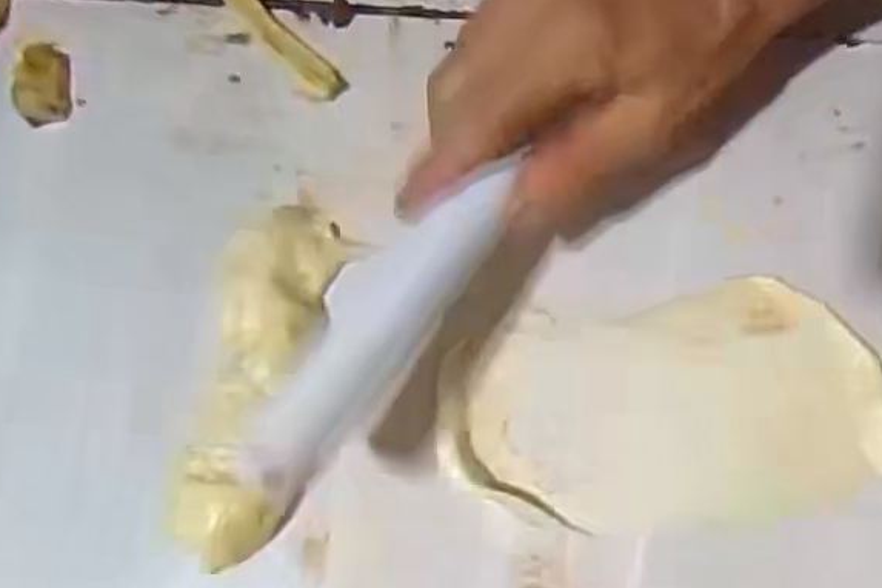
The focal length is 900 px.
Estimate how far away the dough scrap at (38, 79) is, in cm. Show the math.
Endpoints: (41, 41), (41, 128)
Actual span ≈ 3.7 cm
Apparent span = 128 − 41 = 87 px
Distance = focal length × actual span / apparent span = 900 × 3.7 / 87 = 38.3 cm
